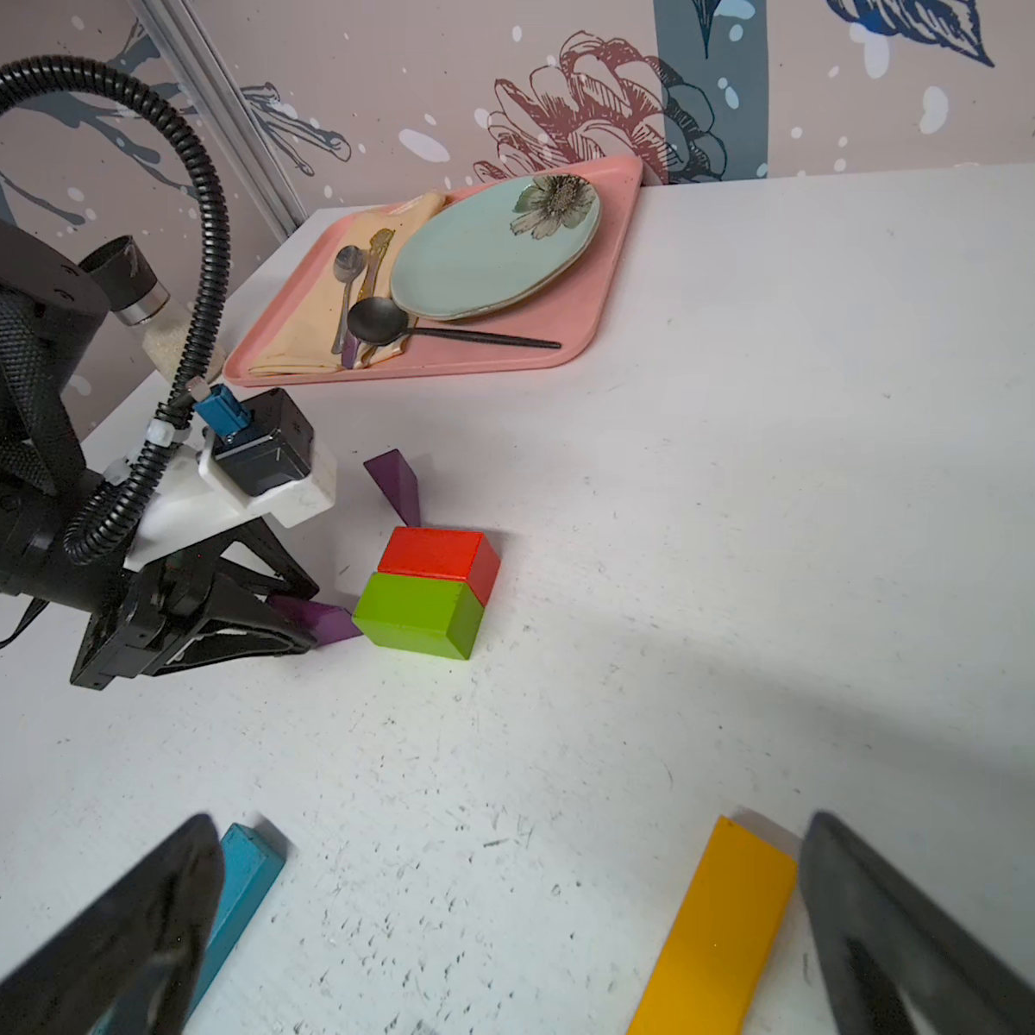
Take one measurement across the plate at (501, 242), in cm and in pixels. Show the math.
Actual span ≈ 19.6 cm
Opposite edges: (391, 296), (599, 200)
Span in pixels = √((599 - 391)² + (296 - 200)²) = 229 px
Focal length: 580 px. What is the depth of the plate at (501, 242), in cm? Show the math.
Depth = focal length · actual span / span in pixels = 580 · 19.6 / 229 = 49.6 cm
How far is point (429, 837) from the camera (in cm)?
26.3
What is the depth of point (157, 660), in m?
0.272
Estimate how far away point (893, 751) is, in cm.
22.5
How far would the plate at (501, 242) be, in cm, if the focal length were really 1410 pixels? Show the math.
Depth = focal length · actual span / span in pixels = 1410 · 19.6 / 229 = 120.7 cm
